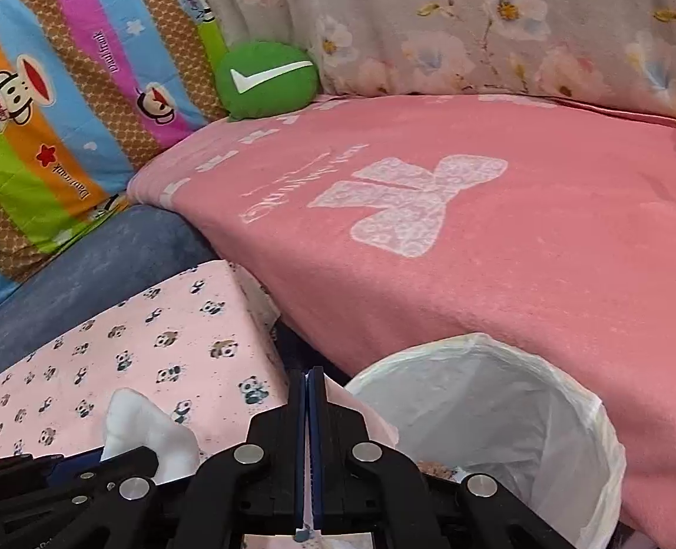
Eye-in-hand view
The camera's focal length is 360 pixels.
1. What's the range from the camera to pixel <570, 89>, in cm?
62.8 centimetres
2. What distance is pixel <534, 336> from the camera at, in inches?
10.8 inches
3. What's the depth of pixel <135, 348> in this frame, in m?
0.438 metres
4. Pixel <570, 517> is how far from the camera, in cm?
20.9 centimetres
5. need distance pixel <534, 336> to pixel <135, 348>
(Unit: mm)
475 millimetres
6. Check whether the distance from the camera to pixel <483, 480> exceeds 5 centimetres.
Yes
